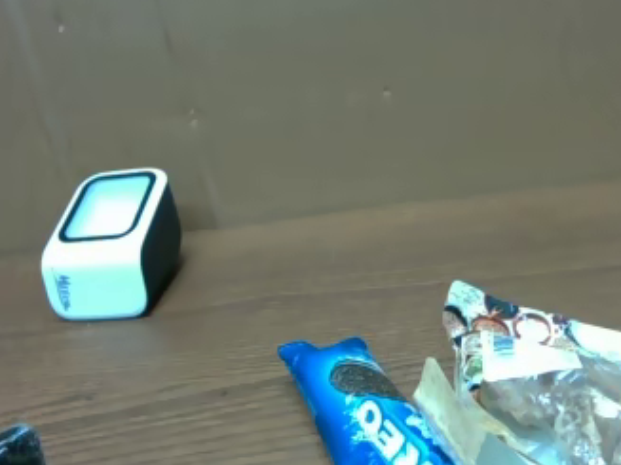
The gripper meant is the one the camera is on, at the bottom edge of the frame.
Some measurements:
1. The scanner at (114,243) sideways from the fingers: how far? Use centimetres. Positive means right.
-18.3
2. left or right for the Oreo pack at (395,462)
right
3. Does the TCP fall short of the scanner at (114,243) after 87 cm along its heading?
Nope
